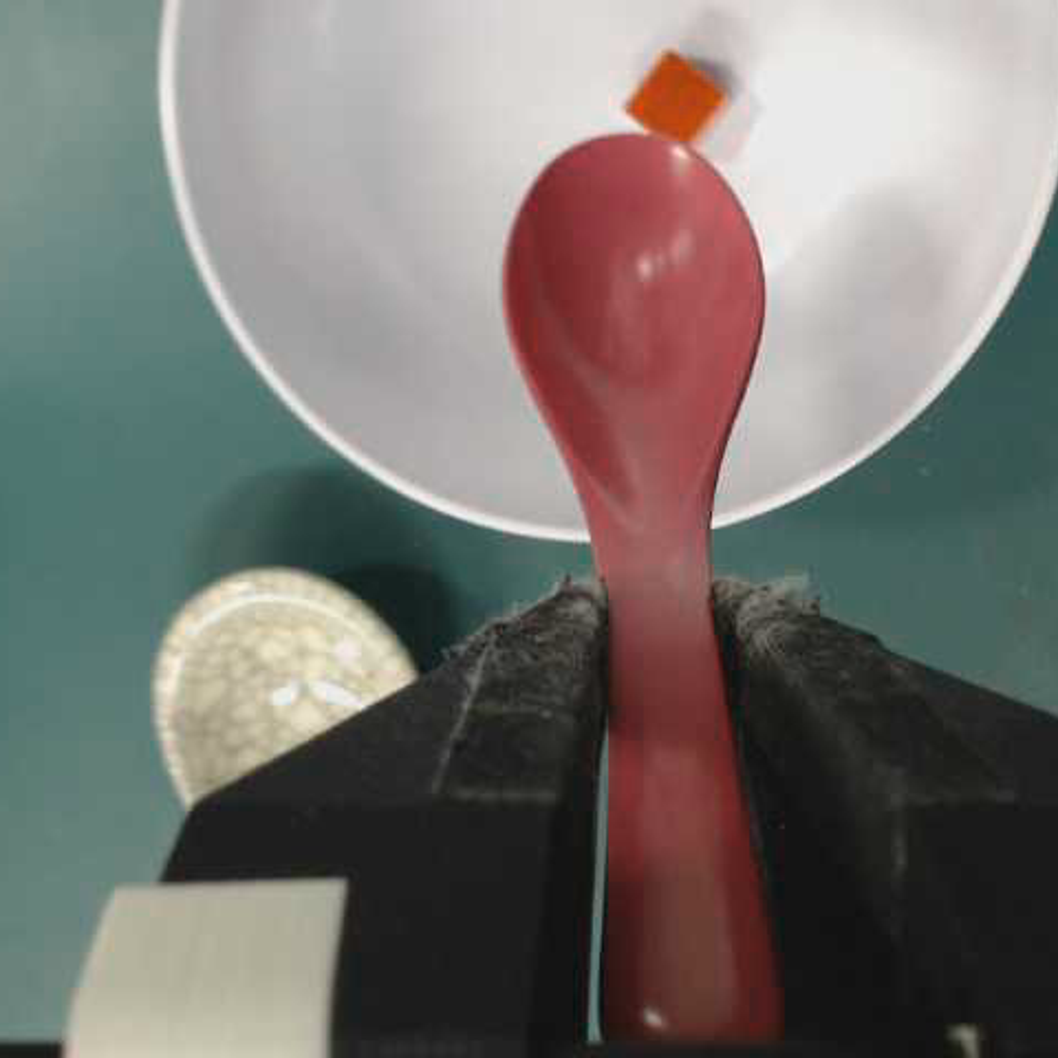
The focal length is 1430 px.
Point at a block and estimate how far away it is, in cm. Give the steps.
Position in the image: (677, 93)
Edge pixels: (646, 80), (708, 122)
Size in pixels = sqrt((708 - 646)^2 + (122 - 80)^2) = 75 px
Real size ≈ 1.5 cm
Depth = focal length * real size / size in pixels = 1430 * 1.5 / 75 = 28.6 cm
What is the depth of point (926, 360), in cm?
24.9
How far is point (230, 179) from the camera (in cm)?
26.3
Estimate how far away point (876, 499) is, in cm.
31.7
